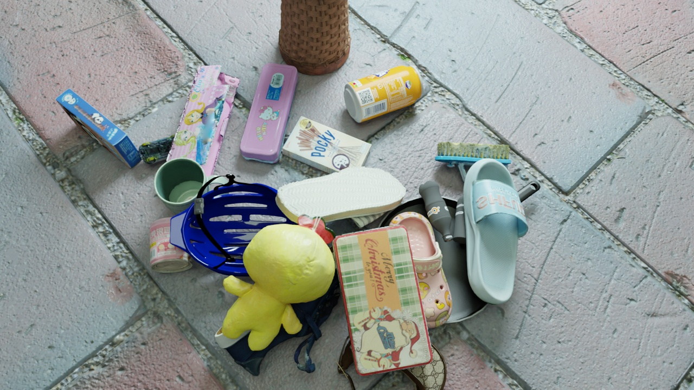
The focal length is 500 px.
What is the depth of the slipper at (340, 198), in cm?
82.4
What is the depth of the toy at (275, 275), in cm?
69.8
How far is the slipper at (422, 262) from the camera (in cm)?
79.5
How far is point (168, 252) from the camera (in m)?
0.79
